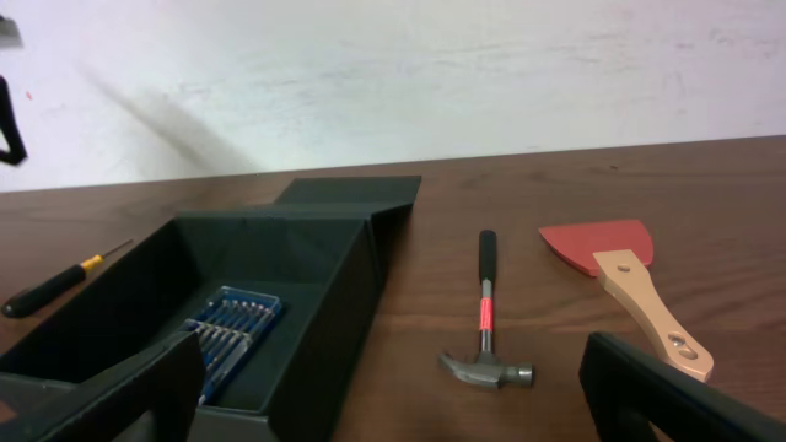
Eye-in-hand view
If the hand sits mid-frame, which side of it, right or left, has more room to spare because of the cream handle?
(1) right
(2) left
(2) left
If the gripper must move toward the cream handle, should it shift right or left in this view?
(1) right
(2) left
(1) right
